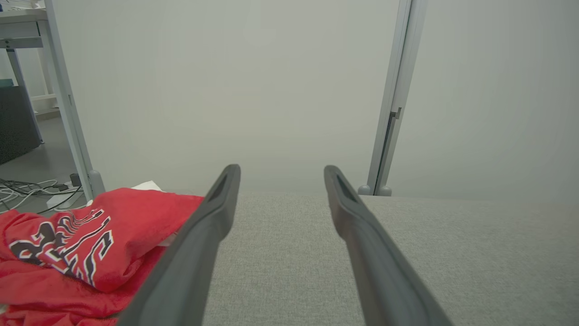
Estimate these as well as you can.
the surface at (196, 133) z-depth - 0.709 metres
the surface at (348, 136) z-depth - 0.687 metres
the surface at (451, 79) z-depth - 0.606 metres
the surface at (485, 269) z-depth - 0.268 metres
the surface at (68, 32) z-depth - 0.611 metres
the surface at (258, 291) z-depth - 0.239 metres
